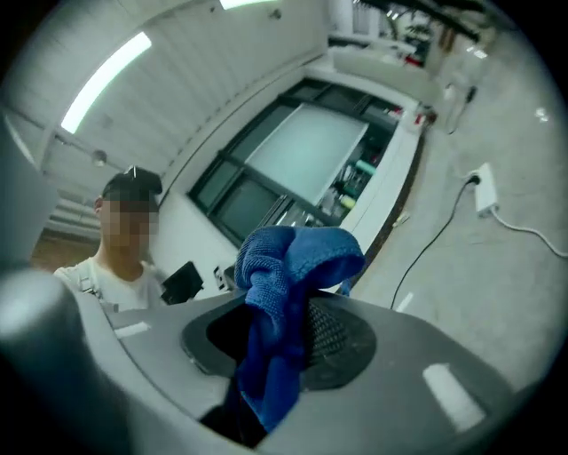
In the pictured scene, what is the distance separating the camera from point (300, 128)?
1.802 metres

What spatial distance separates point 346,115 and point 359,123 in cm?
24.3

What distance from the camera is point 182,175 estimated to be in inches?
69.11

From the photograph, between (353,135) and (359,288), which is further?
(353,135)

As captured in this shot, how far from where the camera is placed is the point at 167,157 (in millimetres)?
1535

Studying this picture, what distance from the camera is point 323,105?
5.526 feet

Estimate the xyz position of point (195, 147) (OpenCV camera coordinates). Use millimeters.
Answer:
(-1328, -1207, 1681)

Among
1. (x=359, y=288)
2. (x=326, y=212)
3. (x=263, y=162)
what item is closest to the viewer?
(x=359, y=288)

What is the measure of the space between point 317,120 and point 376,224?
183.0cm

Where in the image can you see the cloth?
(287, 267)

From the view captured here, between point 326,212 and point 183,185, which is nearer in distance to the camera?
point 326,212

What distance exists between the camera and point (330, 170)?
5.150 ft

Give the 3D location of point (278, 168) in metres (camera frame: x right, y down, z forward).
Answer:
(-0.056, -0.783, 1.752)

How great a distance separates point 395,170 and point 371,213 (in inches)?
22.03

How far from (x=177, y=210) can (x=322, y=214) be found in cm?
196.5

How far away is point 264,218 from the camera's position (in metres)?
1.580

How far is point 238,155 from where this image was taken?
2026 millimetres

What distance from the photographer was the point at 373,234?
997 mm
